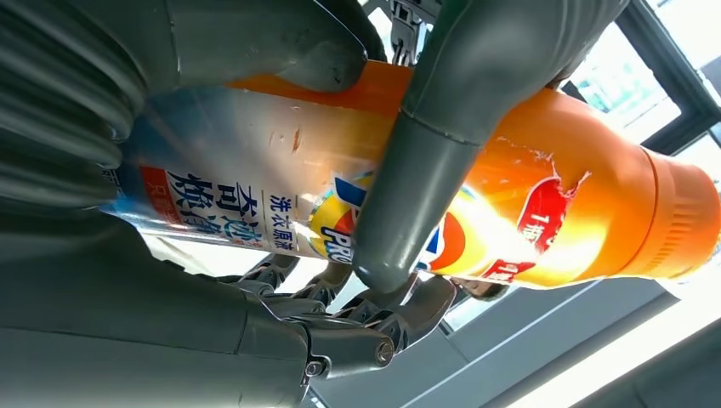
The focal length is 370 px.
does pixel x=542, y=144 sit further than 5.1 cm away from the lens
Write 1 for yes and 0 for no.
1
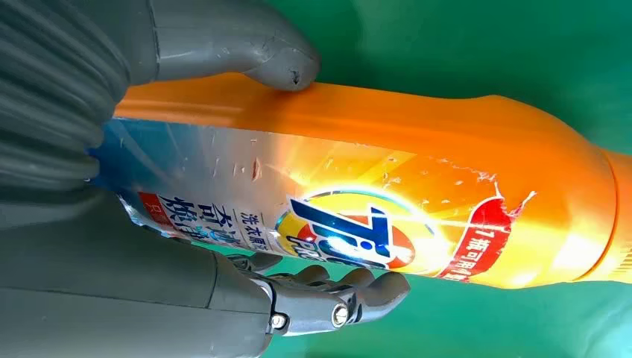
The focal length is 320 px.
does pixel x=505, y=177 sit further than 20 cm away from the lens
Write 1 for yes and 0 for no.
0
